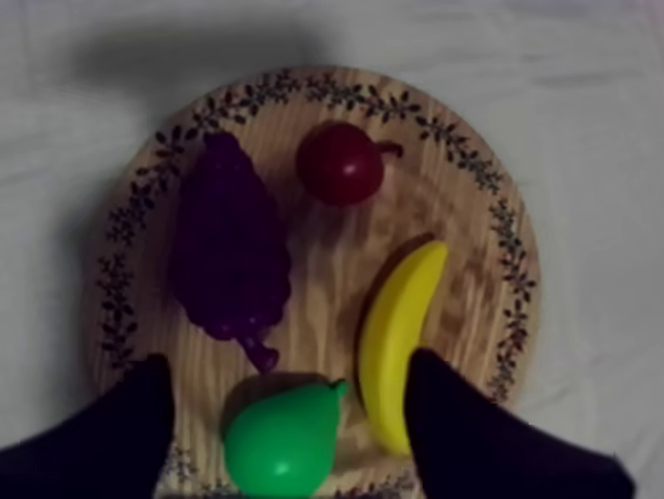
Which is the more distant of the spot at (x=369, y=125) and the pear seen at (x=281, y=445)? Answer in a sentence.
As for the spot at (x=369, y=125) and the pear seen at (x=281, y=445), the farther away is the spot at (x=369, y=125).
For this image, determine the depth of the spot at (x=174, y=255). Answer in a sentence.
From where the picture was taken, the spot at (x=174, y=255) is about 27.0 cm away.
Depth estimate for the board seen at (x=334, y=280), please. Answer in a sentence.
From where the picture was taken, the board seen at (x=334, y=280) is about 32.1 cm away.
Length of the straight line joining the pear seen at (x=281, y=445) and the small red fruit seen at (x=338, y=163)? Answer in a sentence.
From the pear seen at (x=281, y=445) to the small red fruit seen at (x=338, y=163) it is 15.7 cm.
